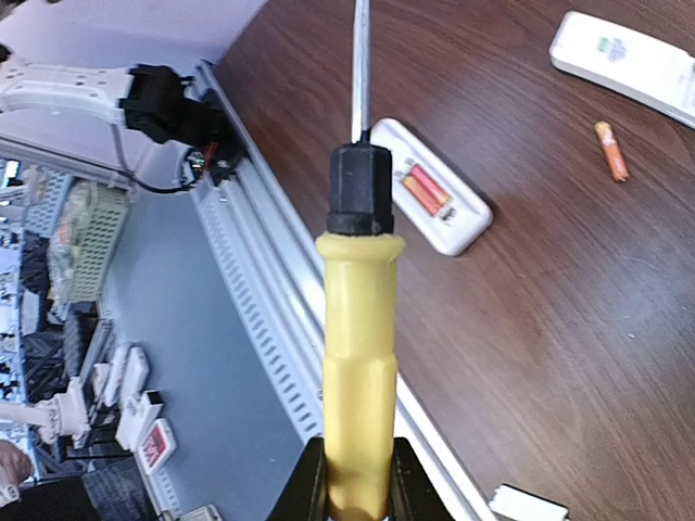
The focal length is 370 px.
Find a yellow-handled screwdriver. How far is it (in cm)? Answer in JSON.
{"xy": [361, 249], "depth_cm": 7.0}
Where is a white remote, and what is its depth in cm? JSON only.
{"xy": [606, 53], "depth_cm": 19.9}
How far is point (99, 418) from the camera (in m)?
0.633
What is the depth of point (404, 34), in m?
0.329
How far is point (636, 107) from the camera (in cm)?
19.9
